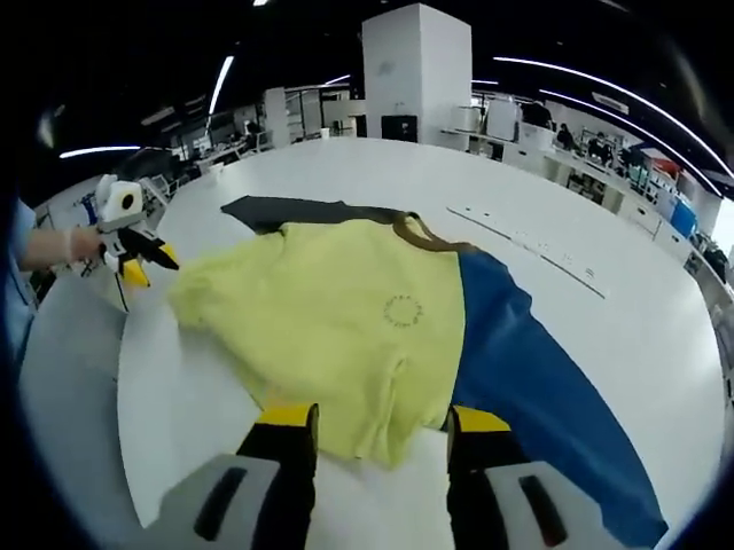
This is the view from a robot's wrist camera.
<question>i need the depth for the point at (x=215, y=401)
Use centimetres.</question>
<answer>Approx. 15.1 cm</answer>
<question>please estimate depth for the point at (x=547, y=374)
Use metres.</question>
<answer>Approx. 0.152 m</answer>
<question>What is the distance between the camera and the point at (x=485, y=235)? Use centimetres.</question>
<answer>Approx. 31.5 cm</answer>
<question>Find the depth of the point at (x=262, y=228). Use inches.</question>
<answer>Approx. 14.2 in</answer>
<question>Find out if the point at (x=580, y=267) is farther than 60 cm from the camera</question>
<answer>No</answer>
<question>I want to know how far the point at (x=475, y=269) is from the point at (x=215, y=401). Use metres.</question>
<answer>Approx. 0.271 m</answer>
